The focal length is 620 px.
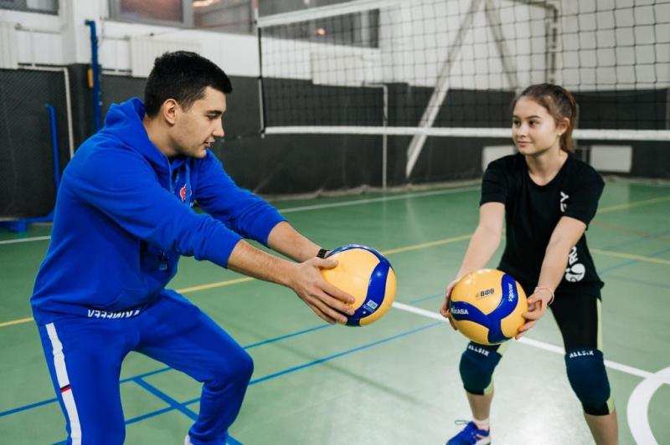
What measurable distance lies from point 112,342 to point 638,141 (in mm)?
15156

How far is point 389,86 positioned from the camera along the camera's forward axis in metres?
13.0

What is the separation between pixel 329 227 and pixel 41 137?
4.43 meters

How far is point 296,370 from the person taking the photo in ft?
12.9

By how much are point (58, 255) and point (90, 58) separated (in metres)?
7.98

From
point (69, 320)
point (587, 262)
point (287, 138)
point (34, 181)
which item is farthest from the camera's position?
point (287, 138)

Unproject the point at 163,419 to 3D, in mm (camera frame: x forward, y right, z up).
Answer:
(3266, -906, -1044)

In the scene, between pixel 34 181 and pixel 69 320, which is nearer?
pixel 69 320

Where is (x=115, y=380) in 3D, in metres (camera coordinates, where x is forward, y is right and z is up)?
(2.22, -0.79, -0.57)

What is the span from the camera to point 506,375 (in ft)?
12.7

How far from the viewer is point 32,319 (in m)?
4.86

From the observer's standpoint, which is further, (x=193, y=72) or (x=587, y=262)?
(x=587, y=262)

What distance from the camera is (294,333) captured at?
15.1ft

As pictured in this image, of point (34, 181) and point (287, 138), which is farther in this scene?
point (287, 138)

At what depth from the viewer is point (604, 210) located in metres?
10.4

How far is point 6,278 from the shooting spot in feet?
19.9

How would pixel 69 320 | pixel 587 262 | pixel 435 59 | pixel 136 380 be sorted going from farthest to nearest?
pixel 435 59
pixel 136 380
pixel 587 262
pixel 69 320

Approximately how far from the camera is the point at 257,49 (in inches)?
450

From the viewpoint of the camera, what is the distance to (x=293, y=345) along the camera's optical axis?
434 centimetres

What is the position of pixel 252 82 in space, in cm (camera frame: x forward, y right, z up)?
(1130, -151, 257)

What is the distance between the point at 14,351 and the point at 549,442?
347 cm

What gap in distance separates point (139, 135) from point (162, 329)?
2.55ft

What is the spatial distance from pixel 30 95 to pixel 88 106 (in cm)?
81
